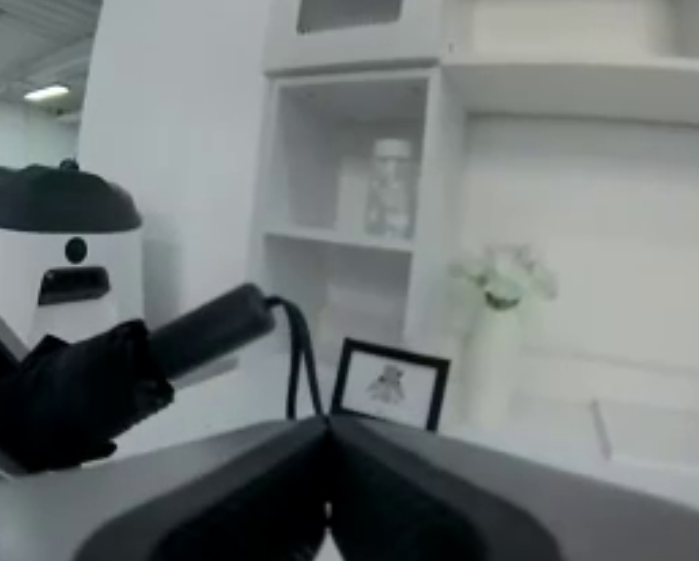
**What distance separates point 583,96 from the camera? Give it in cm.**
Close to 53.4 cm.

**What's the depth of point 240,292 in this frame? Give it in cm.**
About 20.7 cm from the camera.

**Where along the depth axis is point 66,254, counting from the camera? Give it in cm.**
72.4 cm.

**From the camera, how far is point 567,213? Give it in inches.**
It's about 26.4 in away.

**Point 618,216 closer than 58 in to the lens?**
yes

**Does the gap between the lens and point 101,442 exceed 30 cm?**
no

